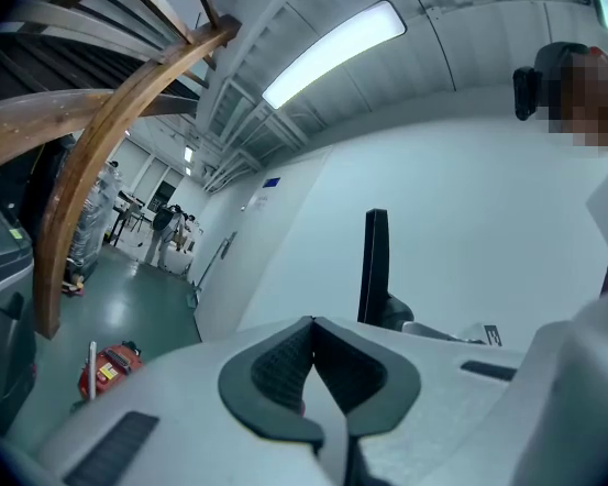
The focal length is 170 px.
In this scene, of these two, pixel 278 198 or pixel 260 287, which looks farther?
pixel 278 198

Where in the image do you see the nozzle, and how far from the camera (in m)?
(375,267), 0.195 m

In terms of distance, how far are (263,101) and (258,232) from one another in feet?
4.005

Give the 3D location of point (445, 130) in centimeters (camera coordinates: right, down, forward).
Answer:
(73.9, -59.5, 59.6)

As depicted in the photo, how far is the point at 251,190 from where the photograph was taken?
7.266ft

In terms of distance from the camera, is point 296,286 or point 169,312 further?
point 169,312

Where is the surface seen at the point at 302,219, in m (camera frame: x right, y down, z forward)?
(-0.008, -0.153, 1.066)

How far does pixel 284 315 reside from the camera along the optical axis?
0.820 metres

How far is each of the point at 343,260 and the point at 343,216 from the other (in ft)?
0.817

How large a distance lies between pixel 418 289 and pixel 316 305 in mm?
426

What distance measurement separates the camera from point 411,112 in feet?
2.671

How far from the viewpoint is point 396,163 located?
0.753 m

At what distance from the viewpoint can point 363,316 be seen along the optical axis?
0.200 metres

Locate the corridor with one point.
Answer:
(144,300)

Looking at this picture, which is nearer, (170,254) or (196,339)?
(196,339)

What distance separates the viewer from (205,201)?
5496mm

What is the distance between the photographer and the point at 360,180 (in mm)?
879

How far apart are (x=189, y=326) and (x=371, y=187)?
2.060 metres

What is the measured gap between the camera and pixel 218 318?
4.142 ft
